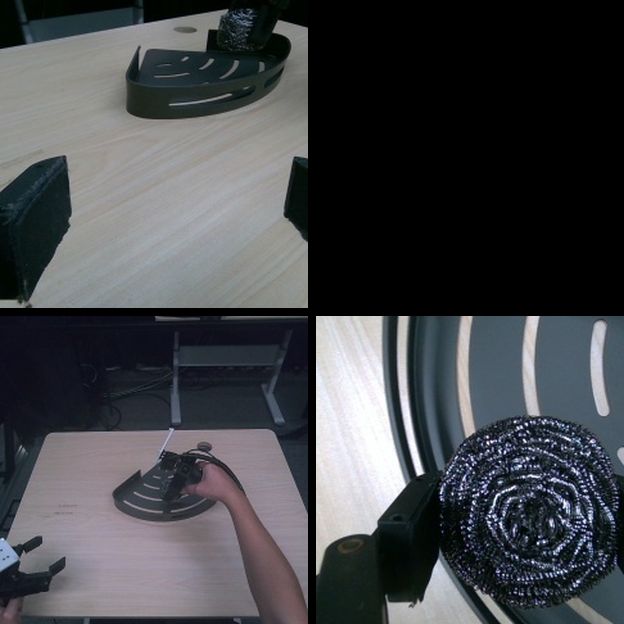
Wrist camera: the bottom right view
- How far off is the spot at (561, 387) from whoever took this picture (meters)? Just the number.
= 0.163
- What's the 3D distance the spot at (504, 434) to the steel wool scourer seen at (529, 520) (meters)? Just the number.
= 0.022
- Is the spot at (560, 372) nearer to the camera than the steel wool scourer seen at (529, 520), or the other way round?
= steel wool scourer seen at (529, 520)
